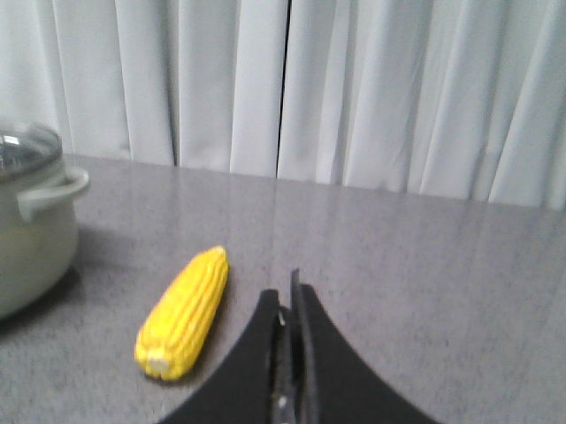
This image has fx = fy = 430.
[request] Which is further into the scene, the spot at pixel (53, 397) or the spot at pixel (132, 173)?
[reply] The spot at pixel (132, 173).
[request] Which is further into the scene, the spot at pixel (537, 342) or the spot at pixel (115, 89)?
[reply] The spot at pixel (115, 89).
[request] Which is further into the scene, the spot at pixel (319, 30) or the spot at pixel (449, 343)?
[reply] The spot at pixel (319, 30).
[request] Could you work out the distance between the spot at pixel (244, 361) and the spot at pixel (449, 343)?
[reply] 39.6 cm.
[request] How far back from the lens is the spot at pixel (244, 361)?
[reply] 7.9 cm.
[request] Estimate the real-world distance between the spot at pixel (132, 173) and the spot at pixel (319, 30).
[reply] 40.5 cm.
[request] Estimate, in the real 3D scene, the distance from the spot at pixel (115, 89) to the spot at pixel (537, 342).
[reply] 74.8 cm.
